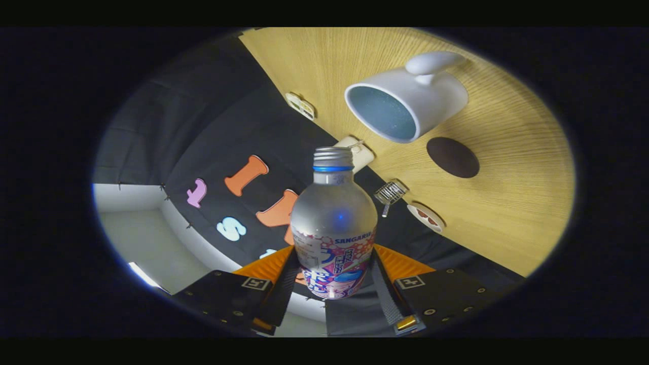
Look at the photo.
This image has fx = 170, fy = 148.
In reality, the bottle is 6.0 cm wide.
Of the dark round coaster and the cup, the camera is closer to the cup.
